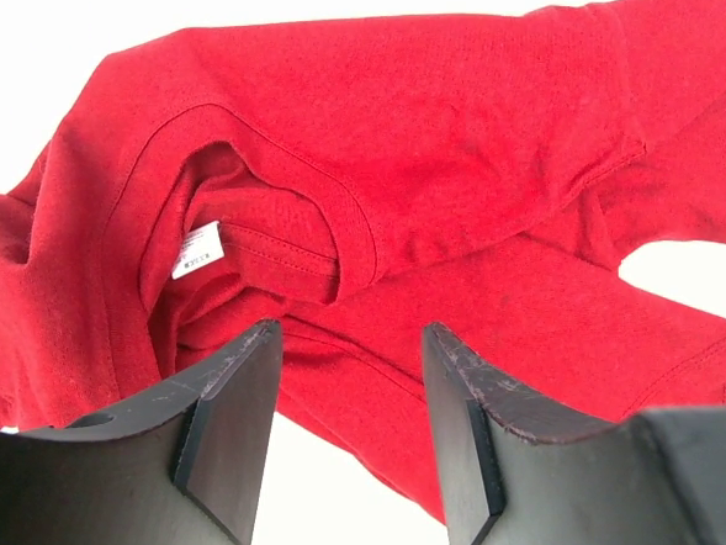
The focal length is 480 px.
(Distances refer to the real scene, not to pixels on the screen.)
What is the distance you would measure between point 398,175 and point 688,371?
0.660 ft

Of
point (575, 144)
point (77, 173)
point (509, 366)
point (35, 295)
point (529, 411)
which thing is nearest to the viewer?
point (529, 411)

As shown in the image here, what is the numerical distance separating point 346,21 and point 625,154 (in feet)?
0.485

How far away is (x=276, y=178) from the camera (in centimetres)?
21.7

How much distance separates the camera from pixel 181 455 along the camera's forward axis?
0.071 metres

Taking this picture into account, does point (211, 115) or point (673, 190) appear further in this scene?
point (673, 190)

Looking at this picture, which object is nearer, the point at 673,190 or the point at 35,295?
the point at 35,295

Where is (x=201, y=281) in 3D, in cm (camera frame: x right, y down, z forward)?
(-7.5, 0.4, 22.5)

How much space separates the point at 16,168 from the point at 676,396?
0.369 m

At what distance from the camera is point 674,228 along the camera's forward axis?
0.255 metres

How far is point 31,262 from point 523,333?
0.733 ft

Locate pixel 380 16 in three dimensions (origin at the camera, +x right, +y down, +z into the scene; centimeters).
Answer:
(0.8, -11.4, 21.4)

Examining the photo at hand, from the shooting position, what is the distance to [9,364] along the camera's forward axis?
21.3cm

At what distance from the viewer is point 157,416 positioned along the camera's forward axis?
0.249ft

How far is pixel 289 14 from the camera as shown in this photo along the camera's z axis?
22.4 centimetres

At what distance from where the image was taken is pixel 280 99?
0.717ft

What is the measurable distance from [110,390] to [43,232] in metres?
0.064

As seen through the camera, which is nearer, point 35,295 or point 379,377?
point 35,295

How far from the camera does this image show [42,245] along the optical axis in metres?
0.176

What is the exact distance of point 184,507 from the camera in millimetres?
71

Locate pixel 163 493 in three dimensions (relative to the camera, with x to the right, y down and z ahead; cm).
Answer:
(-2.7, 3.0, 6.5)

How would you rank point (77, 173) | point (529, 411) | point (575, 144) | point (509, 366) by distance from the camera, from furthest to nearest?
point (509, 366) > point (575, 144) > point (77, 173) > point (529, 411)

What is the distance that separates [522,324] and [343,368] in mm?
97
